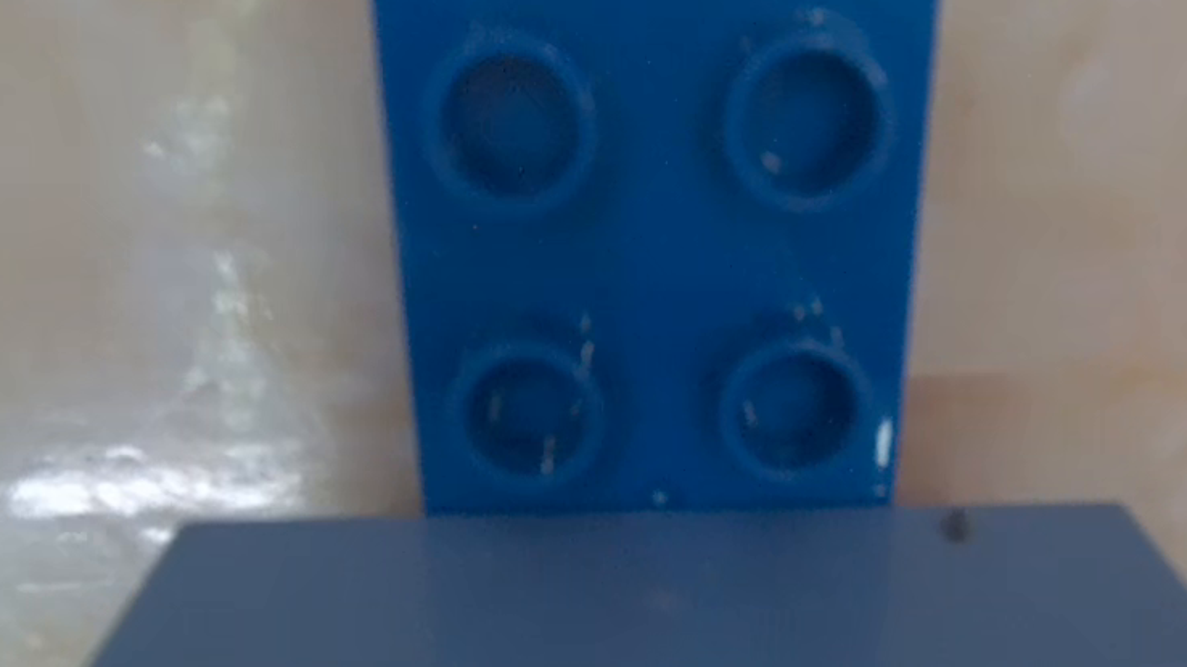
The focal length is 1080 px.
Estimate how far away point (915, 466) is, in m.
0.092
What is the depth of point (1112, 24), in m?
0.079
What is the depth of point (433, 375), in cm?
7.0
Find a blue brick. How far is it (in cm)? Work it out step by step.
Pixel: (695, 285)
Endpoints: (399, 231), (914, 228)
Apparent size = sqrt((914 - 399)^2 + (231 - 228)^2) = 515 px
True size ≈ 3.2 cm
Distance from the camera = focal length * true size / apparent size = 1080 * 3.2 / 515 = 6.7 cm
